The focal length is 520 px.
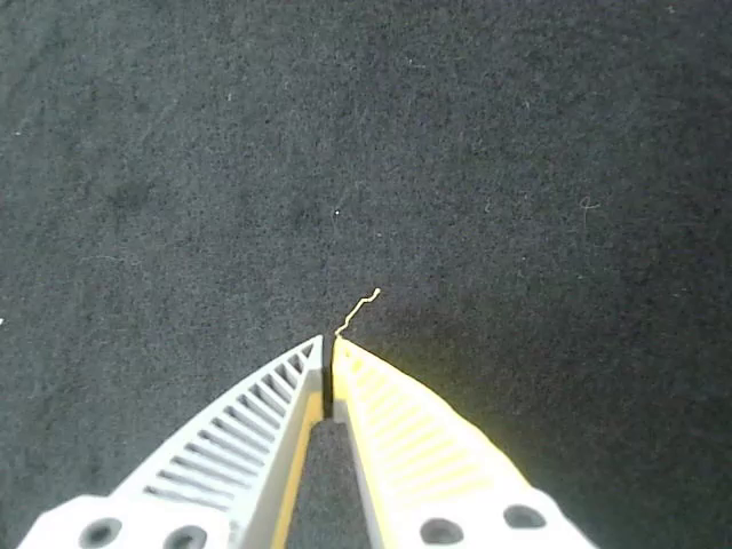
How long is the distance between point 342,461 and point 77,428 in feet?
0.287

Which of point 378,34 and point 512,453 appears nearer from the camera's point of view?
point 512,453

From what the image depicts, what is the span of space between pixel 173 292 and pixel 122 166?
0.048 m

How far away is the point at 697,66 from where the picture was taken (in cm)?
13.9

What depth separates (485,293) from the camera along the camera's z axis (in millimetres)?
143

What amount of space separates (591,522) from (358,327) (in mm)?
76

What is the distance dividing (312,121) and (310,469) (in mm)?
103

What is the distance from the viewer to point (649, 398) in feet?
0.428

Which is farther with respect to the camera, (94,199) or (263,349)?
(94,199)

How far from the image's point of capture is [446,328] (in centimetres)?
14.4

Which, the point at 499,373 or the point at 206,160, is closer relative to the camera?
the point at 499,373

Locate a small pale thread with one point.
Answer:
(357,308)

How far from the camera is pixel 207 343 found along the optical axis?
0.159 meters

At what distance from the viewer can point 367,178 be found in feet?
0.507

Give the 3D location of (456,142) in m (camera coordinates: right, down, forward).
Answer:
(0.030, -0.036, 0.150)

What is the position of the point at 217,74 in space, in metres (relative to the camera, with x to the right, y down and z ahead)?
(-0.045, -0.063, 0.171)

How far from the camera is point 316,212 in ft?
0.515

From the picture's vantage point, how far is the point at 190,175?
0.168 meters
